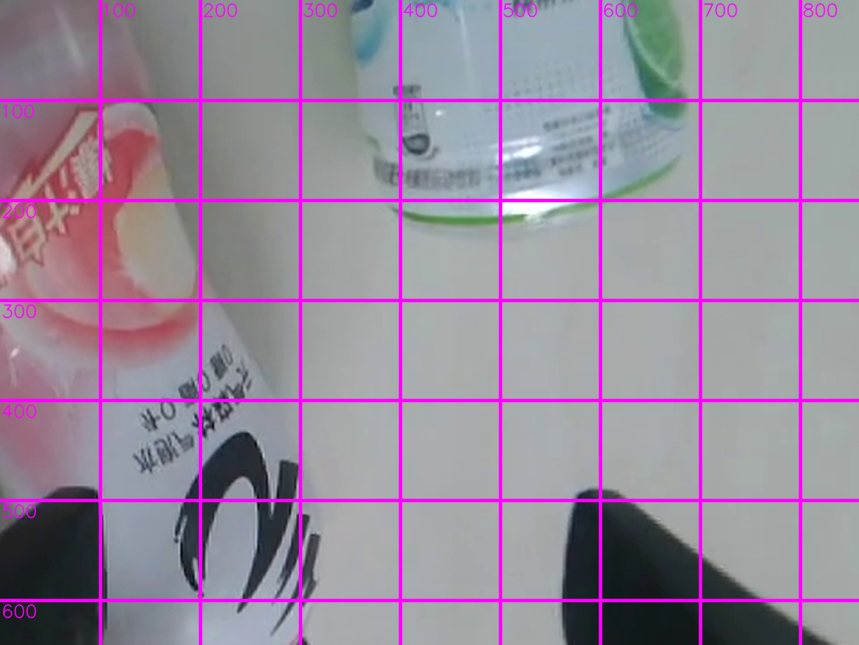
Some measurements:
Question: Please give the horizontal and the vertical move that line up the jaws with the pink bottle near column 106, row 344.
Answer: Left 0.044 m and up 0.009 m.

